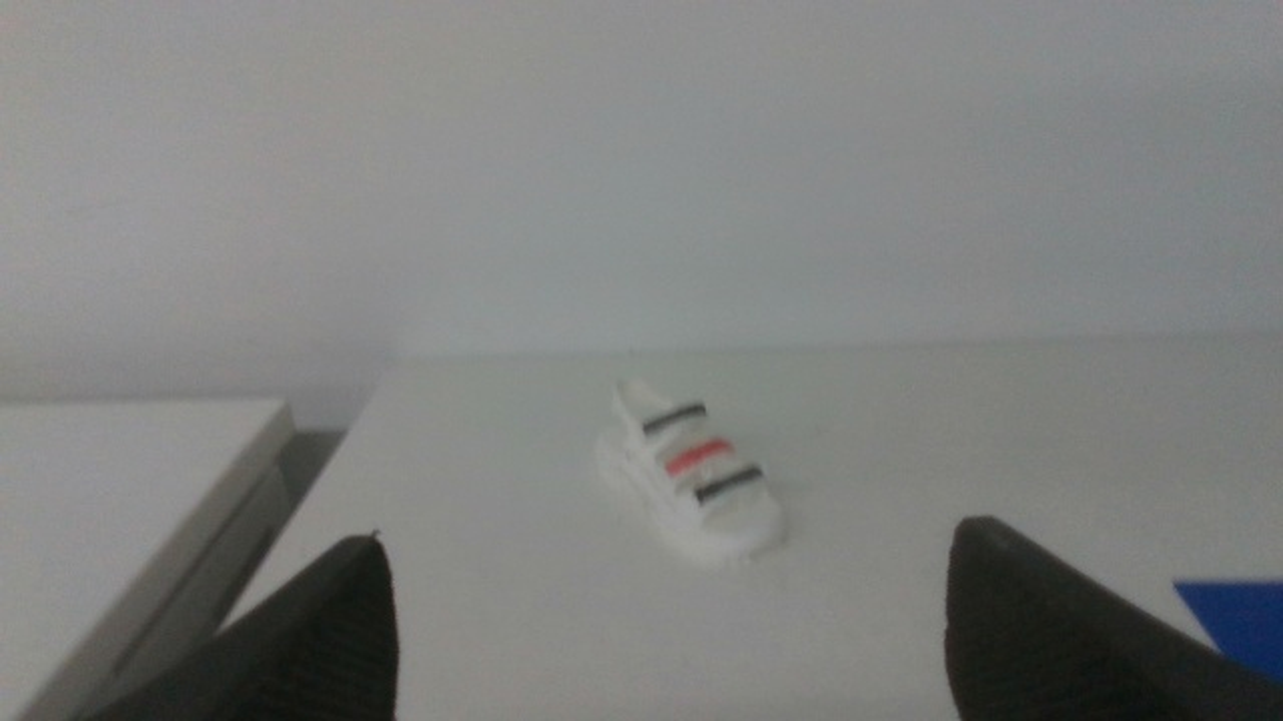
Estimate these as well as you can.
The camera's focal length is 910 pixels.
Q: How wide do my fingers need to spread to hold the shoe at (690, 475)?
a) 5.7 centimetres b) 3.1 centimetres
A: a
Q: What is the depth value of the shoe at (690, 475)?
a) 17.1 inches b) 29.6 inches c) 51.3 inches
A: a
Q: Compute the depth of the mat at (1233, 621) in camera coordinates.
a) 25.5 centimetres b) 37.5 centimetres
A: b
